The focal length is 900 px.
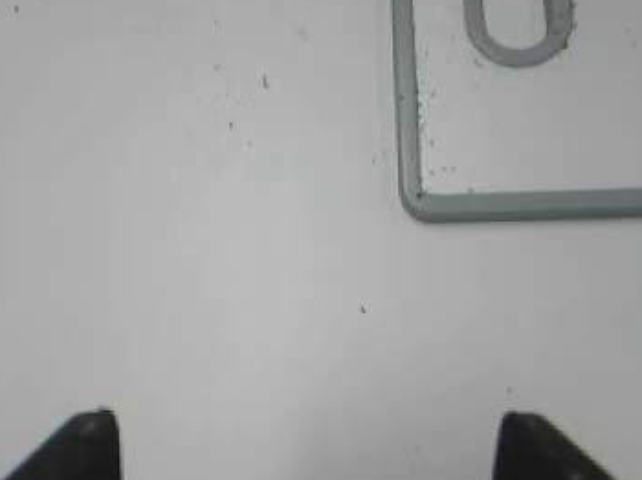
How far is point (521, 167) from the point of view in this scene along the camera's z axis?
1.107 feet

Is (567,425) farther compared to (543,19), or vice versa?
(543,19)

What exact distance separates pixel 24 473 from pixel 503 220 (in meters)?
0.264

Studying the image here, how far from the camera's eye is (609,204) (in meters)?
0.332

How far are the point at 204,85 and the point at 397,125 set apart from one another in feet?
0.253

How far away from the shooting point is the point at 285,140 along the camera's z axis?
0.347 m

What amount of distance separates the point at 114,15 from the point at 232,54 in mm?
51

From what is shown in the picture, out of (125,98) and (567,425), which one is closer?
(567,425)

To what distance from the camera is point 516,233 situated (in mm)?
338

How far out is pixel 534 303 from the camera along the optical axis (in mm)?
332

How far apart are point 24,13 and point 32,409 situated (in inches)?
6.21

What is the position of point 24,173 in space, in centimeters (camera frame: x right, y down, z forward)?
(-11.5, -2.6, 34.7)

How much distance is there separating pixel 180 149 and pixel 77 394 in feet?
0.330

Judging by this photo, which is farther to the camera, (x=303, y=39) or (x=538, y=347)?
(x=303, y=39)

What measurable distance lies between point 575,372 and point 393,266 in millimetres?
75

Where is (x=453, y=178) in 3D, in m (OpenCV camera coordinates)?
(0.050, -0.023, 0.338)

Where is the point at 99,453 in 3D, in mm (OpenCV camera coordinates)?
(-26, 25, 107)

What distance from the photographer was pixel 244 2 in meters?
0.359

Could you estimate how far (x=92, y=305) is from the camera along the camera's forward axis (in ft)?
1.101

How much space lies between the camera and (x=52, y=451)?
10.2 centimetres

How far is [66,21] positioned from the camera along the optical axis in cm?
35.9
